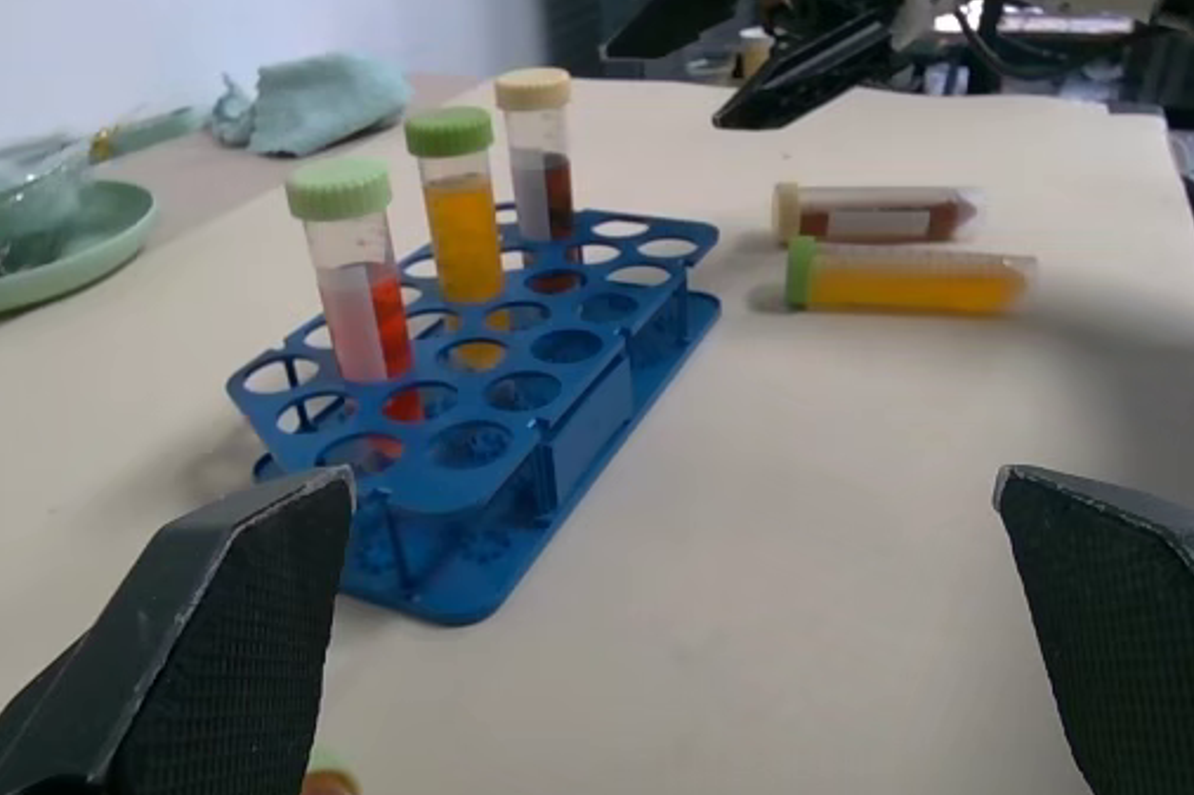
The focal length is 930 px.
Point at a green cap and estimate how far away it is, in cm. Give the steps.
Location: (440, 133)
Edge pixels: (407, 132), (491, 132)
Size in the image = 491 - 407 = 84 px
True size ~ 3.3 cm
Distance = focal length * true size / size in the image = 930 * 3.3 / 84 = 36.5 cm
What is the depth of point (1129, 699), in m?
0.079
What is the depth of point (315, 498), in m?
0.089
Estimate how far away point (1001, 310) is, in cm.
44.8
